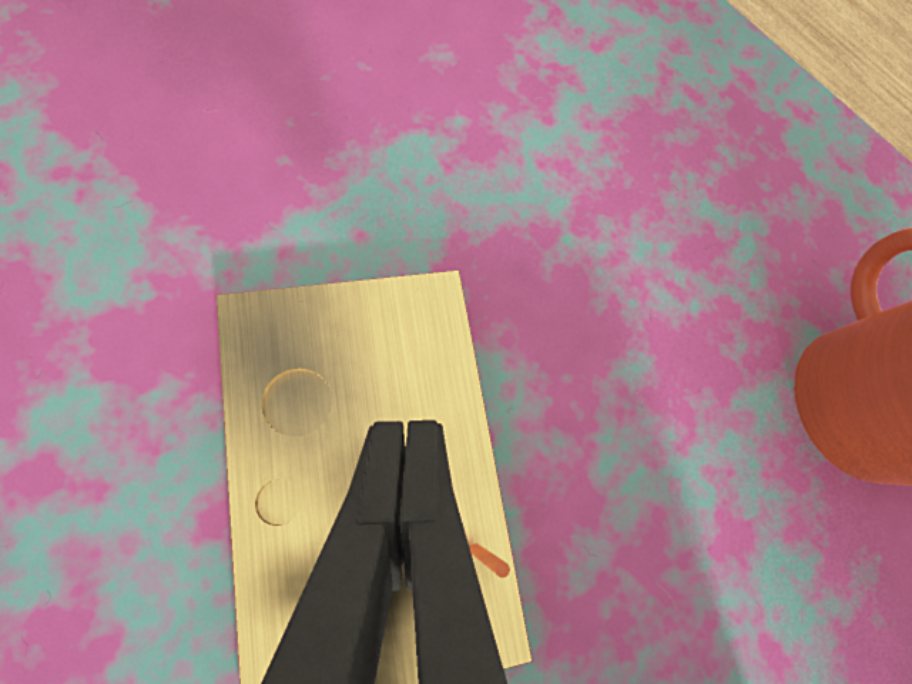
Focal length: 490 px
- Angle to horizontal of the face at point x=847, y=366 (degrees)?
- around 87 degrees
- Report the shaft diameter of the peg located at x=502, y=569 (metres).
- around 0.004 m
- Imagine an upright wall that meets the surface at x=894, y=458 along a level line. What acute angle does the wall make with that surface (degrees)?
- around 3 degrees
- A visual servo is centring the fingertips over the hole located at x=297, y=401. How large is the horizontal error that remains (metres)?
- around 0.044 m
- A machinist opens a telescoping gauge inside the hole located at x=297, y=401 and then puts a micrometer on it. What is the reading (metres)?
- around 0.026 m
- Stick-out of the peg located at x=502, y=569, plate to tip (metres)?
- around 0.040 m
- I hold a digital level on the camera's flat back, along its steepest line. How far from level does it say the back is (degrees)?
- around 18 degrees
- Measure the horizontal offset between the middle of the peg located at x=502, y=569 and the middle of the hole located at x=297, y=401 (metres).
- around 0.088 m
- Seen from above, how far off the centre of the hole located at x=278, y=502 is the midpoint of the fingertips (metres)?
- around 0.045 m
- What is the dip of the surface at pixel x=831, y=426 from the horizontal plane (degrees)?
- around 87 degrees
